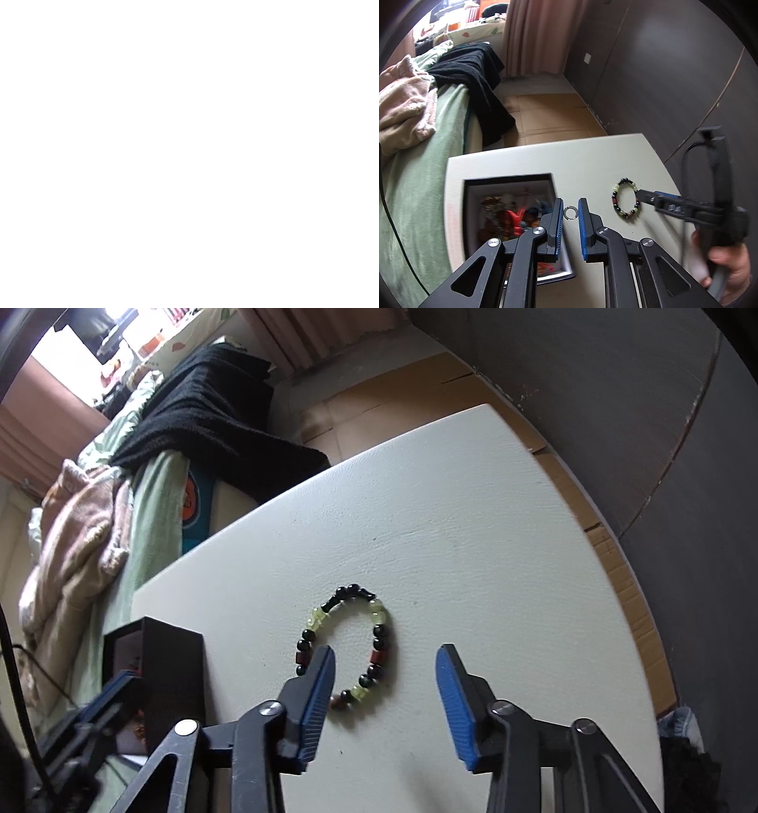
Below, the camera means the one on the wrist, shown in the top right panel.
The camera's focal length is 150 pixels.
Q1. Looking at this photo, is the surface at 527,187 or the surface at 673,73 farther from where the picture was taken?
A1. surface at 673,73

Q2. Looking at this photo, is the surface at 465,213 or the surface at 656,178 farther from where the picture was taken?
A2. surface at 656,178

Q3. Looking at this photo, is the surface at 446,139 or the surface at 599,82 farther from where the picture was taken?
A3. surface at 599,82

Q4. In the actual world, the surface at 599,82 is how far from the surface at 465,213? Answer in mm. No need to be exact. Digits only.
A4. 1095

Q5. Camera distance of the surface at 480,191? Answer in mm. No need to be exact. Digits only.
A5. 146

Q6. how far the surface at 527,187 from the surface at 480,191
Answer in mm. No need to be exact. Digits only.
A6. 57

Q7. Next, the distance between the surface at 446,139 and the surface at 673,73. Answer in mm. No need to be exact. Digits only.
A7. 833

